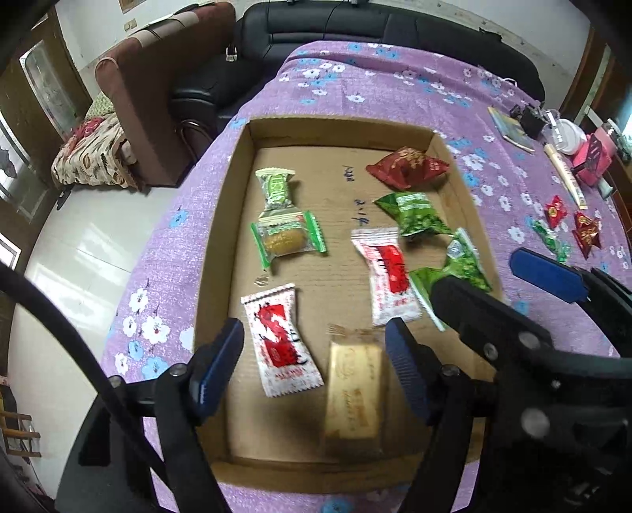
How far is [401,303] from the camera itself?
0.155m

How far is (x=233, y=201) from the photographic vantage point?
0.190 metres

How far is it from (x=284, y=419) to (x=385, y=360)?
7.9cm

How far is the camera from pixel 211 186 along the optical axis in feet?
0.709

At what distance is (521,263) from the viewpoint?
0.108m

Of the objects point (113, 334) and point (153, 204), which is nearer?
point (113, 334)

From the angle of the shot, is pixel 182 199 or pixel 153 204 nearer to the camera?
pixel 182 199

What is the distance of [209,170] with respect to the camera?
228 millimetres

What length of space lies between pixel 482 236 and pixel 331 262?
4.95 inches

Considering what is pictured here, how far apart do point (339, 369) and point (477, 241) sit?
14.7 cm

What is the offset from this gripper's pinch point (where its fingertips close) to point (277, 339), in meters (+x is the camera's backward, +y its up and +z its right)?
(-0.016, -0.015, -0.023)

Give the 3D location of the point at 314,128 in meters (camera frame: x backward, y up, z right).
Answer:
(-0.221, 0.134, 0.001)

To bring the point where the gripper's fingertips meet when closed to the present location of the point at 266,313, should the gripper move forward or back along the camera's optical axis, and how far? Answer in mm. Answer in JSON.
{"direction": "forward", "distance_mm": 25}

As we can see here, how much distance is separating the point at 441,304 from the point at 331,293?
0.311 ft

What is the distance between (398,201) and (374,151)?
97 mm

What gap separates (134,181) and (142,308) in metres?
1.408

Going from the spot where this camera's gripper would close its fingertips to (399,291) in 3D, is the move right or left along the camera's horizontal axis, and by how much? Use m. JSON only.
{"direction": "right", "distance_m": 0.057}

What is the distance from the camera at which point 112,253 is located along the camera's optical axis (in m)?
1.067

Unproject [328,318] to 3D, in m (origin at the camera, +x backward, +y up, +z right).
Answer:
(-0.166, -0.041, 0.010)

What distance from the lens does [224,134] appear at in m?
0.256

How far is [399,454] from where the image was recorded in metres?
0.122

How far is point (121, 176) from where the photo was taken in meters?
1.065

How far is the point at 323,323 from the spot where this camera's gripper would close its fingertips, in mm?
36

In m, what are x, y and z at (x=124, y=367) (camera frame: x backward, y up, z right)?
(-0.141, -0.089, -0.157)

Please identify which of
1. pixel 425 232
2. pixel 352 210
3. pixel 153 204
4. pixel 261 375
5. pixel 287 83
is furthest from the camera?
pixel 153 204

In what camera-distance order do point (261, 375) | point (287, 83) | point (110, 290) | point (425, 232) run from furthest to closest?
1. point (110, 290)
2. point (287, 83)
3. point (425, 232)
4. point (261, 375)

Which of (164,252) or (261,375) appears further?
(164,252)
